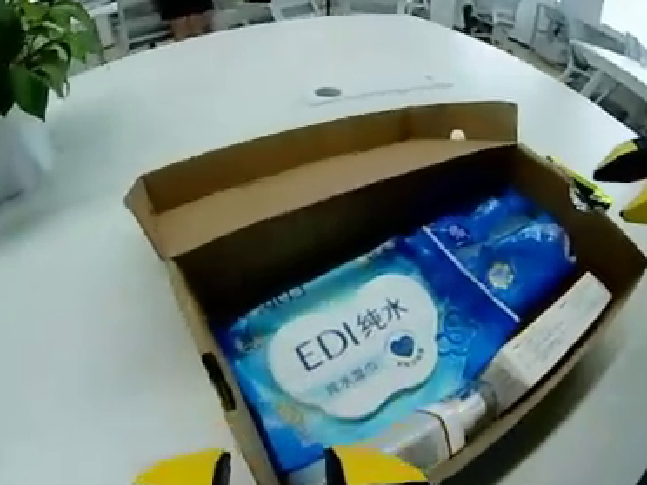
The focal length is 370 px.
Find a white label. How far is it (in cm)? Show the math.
Location: (346, 357)
Edges: (334, 302), (384, 402)
Size in pixels = sqrt((384 - 334)^2 + (402 - 302)^2) = 112 px
Actual size: about 6.8 cm
Distance = focal length * actual size / size in pixels = 370 * 6.8 / 112 = 22.5 cm
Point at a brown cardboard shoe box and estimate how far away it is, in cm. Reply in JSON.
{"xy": [251, 218], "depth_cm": 20.7}
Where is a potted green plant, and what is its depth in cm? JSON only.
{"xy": [42, 26], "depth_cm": 30.2}
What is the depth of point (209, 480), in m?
0.087
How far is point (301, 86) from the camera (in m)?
0.519
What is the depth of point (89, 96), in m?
0.614
